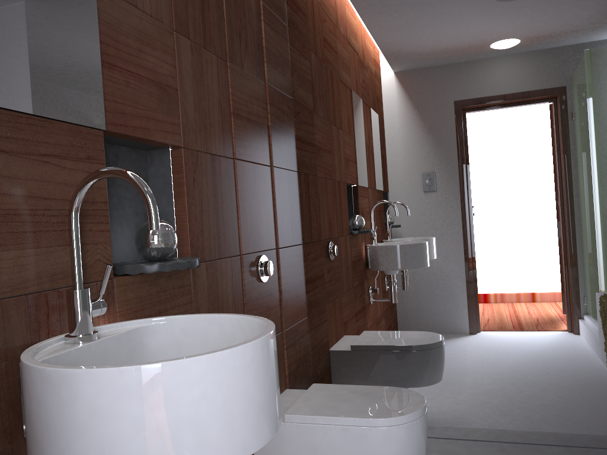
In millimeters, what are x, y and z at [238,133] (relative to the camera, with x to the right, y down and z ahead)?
(-217, -315, 1761)

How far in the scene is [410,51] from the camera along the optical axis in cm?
214

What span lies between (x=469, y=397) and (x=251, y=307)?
995 millimetres

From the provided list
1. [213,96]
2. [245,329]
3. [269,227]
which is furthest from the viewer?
[269,227]

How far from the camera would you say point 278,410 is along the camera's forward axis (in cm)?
88

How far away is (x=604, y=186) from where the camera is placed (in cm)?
193

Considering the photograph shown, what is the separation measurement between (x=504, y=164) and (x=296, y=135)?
0.87 meters

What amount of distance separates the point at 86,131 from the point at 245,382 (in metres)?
0.63

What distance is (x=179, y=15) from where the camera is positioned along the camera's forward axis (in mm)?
1457

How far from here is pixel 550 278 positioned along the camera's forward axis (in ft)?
6.55

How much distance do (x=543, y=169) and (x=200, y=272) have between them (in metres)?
1.35

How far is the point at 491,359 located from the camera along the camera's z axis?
6.80 ft

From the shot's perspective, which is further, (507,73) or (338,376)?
(338,376)

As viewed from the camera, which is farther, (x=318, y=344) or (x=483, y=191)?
(x=318, y=344)

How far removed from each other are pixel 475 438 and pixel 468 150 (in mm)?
1145

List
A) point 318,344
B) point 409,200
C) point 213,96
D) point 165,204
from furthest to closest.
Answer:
1. point 318,344
2. point 409,200
3. point 213,96
4. point 165,204

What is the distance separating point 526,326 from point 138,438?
171cm

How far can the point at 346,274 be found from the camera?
2248 mm

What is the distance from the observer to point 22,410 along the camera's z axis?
2.78 ft

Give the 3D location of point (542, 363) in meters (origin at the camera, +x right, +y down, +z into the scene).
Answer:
(0.92, 0.52, 2.01)

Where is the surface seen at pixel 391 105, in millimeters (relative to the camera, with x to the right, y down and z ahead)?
(363, -502, 2167)

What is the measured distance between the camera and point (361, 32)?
220 cm

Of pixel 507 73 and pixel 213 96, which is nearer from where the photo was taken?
pixel 213 96
